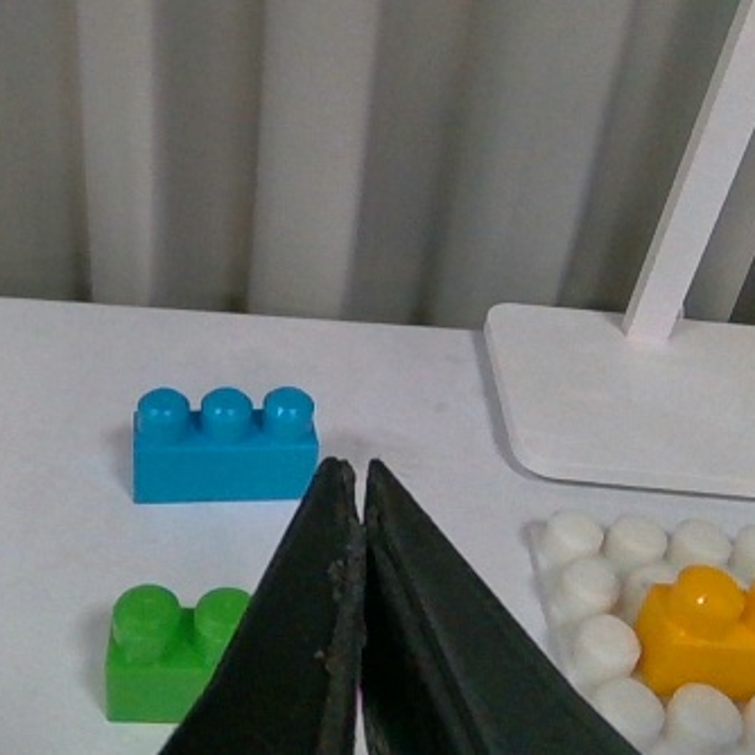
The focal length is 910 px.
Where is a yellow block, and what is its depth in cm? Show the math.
Pixel: (722, 636)
Endpoints: (725, 694), (732, 579)
Apparent size = sqrt((732 - 725)^2 + (694 - 579)^2) = 115 px
Physical size ≈ 5.0 cm
Distance from the camera = focal length * physical size / apparent size = 910 * 5.0 / 115 = 39.6 cm
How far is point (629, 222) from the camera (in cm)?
68.1
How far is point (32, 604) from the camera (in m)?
0.43
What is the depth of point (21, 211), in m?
0.69
